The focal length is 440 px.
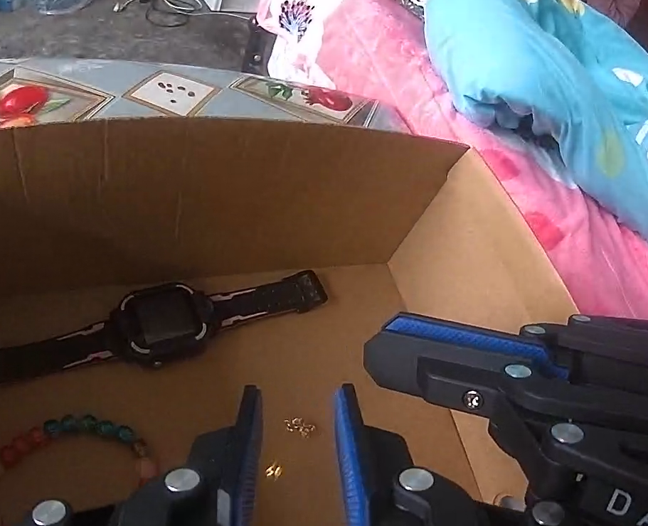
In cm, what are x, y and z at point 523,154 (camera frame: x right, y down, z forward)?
(22.4, -12.4, 44.5)

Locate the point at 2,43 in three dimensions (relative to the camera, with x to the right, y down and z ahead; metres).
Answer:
(-1.103, -0.803, 1.076)

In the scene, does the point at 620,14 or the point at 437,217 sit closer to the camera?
the point at 437,217

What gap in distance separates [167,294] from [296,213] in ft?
0.268

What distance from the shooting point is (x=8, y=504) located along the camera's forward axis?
0.138 m

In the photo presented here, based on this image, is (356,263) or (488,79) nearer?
(356,263)

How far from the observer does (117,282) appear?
22.3 cm

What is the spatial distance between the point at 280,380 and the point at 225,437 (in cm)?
14.1

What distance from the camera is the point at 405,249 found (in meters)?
0.291

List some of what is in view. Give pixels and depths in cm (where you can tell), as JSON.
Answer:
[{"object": "coloured bead bracelet", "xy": [62, 437]}, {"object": "black watch", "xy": [155, 330], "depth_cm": 20.6}, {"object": "blue quilt", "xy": [546, 53], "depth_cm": 35.4}, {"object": "pink bed", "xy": [511, 138], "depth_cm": 45.5}, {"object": "open cardboard box", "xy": [169, 174], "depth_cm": 18.3}]

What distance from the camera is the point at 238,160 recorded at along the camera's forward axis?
19.2cm

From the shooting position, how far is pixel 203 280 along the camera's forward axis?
0.815ft

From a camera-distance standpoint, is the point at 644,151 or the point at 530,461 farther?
the point at 644,151

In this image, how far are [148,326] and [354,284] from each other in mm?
138

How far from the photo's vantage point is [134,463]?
0.176 meters

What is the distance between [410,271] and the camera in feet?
0.948

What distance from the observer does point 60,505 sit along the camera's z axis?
0.060m

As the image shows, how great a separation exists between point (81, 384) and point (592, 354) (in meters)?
0.220
